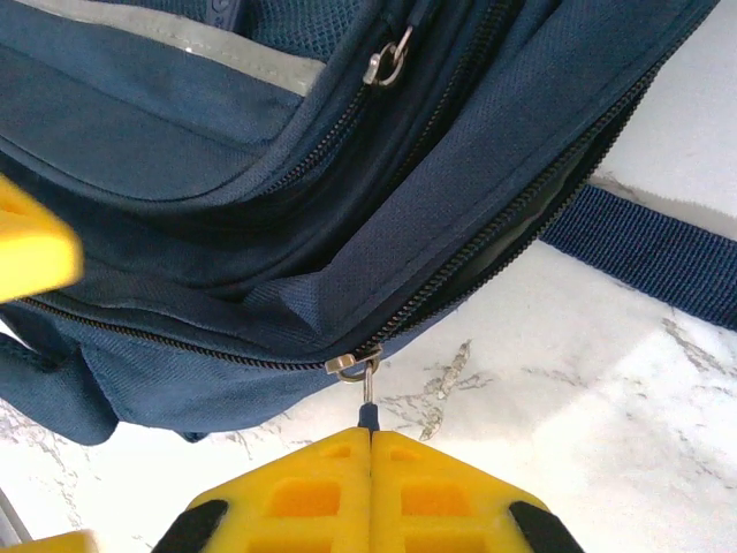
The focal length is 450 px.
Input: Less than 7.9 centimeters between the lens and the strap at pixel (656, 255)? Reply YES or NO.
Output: NO
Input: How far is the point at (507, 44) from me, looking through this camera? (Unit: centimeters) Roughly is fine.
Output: Close to 11 centimeters.
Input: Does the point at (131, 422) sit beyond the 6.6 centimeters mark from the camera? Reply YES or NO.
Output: YES
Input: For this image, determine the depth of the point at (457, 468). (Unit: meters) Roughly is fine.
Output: Maybe 0.07 meters.
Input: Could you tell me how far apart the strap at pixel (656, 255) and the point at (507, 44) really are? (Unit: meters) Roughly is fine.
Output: I'd say 0.07 meters.
